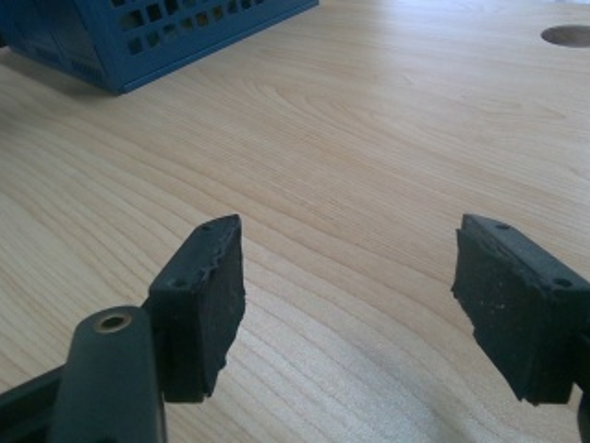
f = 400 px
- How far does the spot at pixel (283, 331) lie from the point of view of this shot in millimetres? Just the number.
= 149
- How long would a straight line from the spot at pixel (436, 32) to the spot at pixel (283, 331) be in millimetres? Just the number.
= 318
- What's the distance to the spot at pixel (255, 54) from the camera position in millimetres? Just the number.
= 363
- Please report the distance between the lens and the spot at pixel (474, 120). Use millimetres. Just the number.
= 234
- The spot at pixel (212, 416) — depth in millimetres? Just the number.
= 130
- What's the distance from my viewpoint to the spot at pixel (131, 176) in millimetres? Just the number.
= 241
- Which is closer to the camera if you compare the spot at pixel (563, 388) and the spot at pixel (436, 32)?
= spot at pixel (563, 388)
